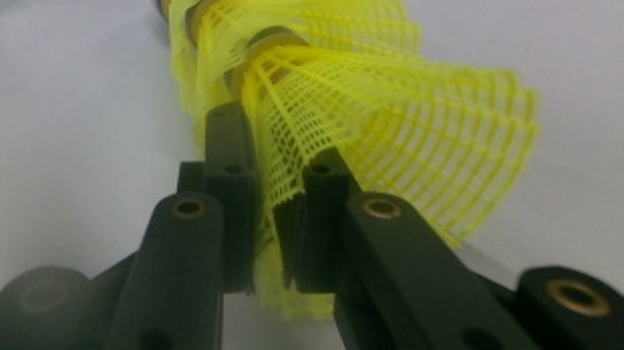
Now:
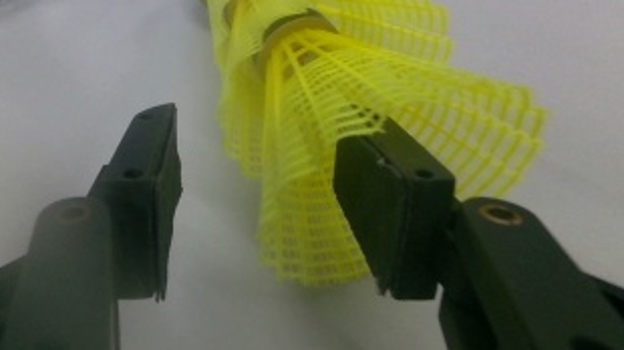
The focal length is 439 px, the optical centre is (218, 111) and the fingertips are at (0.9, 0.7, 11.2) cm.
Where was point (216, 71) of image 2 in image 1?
[171, 85]
